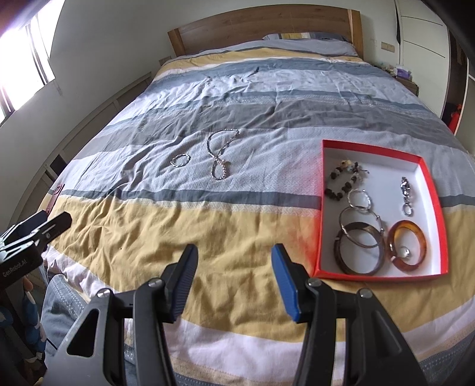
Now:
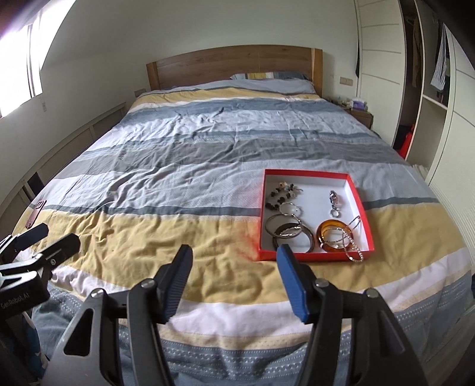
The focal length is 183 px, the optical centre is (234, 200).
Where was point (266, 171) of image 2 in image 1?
[324, 142]
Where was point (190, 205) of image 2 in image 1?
[220, 187]
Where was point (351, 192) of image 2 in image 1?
[424, 181]
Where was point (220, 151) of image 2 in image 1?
[259, 114]
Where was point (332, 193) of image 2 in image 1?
[404, 181]
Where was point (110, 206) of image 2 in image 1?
[123, 189]
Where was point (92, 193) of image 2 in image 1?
[106, 173]
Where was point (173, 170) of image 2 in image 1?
[199, 140]
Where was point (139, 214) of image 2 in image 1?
[154, 200]
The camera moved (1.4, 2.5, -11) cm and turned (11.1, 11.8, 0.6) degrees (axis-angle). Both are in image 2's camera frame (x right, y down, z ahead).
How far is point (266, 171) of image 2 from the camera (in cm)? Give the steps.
In image 1: (324, 142)
Lens distortion: too large to triangulate
Depth by eye ≈ 40.3 cm
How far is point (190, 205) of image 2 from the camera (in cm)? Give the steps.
In image 1: (220, 187)
Lens distortion: small
Without the rotation = (220, 187) rotated by (-11.1, -11.8, -0.6) degrees = (181, 223)
Shift in y = 223 - 205 = 18 px
Pixels from centre = 223 - 200 = 23 px
Depth = (focal length × move down - pixels from centre × move ahead) / shift = (183 × 2.5 - 23 × (-11)) / 18 = (457.5 - (-253)) / 18 = 710.5 / 18 = 39.5 cm
